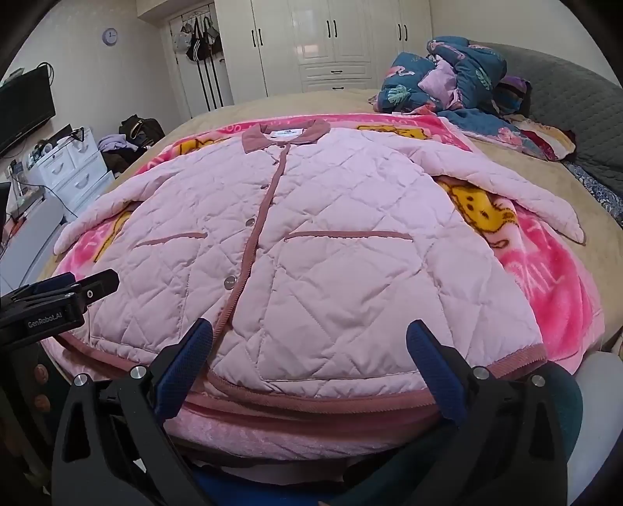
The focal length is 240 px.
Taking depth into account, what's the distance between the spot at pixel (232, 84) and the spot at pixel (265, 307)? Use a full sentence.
The 3D distance between the spot at pixel (232, 84) and the spot at pixel (265, 307) comes to 284.0 cm.

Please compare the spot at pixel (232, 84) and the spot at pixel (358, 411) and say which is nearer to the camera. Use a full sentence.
Of the two, the spot at pixel (232, 84) and the spot at pixel (358, 411), the one nearest the camera is the spot at pixel (358, 411).

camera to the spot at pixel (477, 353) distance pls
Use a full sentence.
The spot at pixel (477, 353) has a depth from the camera of 13.3 cm.

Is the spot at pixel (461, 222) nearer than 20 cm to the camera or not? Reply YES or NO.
NO.

